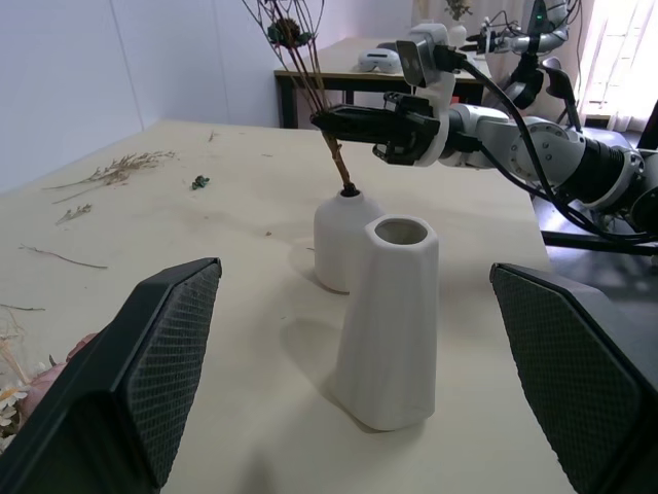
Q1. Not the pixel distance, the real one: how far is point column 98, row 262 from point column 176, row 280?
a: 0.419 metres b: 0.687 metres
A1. a: 0.419 metres

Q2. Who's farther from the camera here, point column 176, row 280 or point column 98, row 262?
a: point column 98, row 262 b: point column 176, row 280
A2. a: point column 98, row 262

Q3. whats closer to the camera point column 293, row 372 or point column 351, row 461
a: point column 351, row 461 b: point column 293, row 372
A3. a: point column 351, row 461

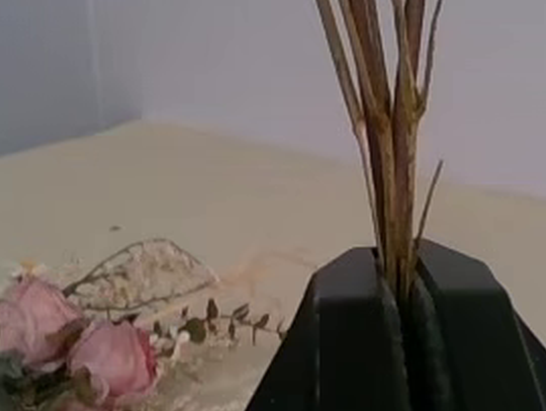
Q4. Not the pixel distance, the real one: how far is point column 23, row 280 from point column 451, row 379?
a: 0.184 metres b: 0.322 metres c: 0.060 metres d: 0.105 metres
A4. b: 0.322 metres

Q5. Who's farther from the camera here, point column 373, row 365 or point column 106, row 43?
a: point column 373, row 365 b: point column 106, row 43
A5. b: point column 106, row 43

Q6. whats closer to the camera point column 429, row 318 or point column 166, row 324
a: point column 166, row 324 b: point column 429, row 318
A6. b: point column 429, row 318

